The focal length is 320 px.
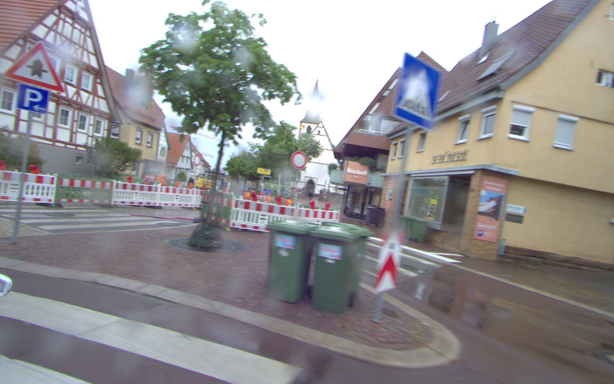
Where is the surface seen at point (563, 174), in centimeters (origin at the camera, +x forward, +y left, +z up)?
(1220, -985, 96)

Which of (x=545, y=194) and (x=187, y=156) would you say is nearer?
(x=545, y=194)

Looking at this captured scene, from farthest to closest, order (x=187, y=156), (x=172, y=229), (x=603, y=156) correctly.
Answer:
1. (x=187, y=156)
2. (x=603, y=156)
3. (x=172, y=229)

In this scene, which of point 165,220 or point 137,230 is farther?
point 165,220

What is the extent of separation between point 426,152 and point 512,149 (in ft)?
17.9

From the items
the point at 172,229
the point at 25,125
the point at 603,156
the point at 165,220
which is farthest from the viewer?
the point at 25,125

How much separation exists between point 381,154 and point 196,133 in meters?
21.3

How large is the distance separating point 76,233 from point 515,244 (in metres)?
14.5

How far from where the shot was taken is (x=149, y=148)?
30.3 m

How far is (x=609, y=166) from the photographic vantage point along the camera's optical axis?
12.4 m

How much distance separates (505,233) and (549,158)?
10.4ft

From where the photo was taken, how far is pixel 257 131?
8533mm

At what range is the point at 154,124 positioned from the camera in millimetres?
31836

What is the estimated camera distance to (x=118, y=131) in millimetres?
27328

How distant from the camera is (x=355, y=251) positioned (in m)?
4.20

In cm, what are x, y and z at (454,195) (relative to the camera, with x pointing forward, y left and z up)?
(1433, -666, 23)

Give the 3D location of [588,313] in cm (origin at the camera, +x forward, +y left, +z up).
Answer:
(621, -552, -213)

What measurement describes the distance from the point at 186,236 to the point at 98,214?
4435 millimetres

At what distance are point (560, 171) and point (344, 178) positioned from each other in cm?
1555

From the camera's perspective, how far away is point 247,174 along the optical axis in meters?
32.5

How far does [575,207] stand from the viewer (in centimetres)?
1266

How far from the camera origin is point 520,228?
41.0ft

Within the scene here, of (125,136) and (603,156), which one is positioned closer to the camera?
(603,156)
